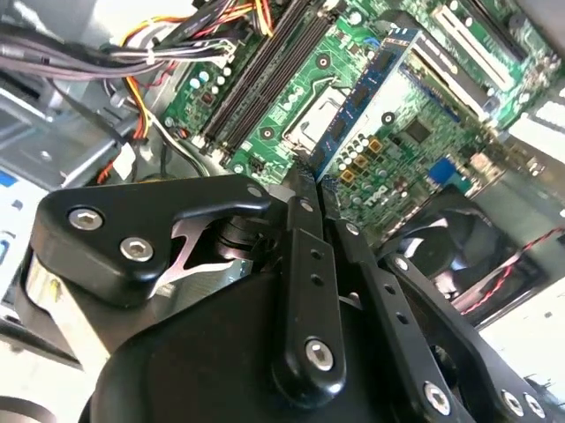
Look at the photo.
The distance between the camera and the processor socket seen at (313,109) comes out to 29 cm.
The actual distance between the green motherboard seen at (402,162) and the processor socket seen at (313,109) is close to 10 cm.
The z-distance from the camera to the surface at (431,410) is 6 cm.
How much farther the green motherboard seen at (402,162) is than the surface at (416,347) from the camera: 25 cm.
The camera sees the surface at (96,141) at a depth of 22 cm.
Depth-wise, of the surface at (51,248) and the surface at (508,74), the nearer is the surface at (51,248).
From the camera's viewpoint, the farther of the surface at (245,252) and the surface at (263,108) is the surface at (263,108).
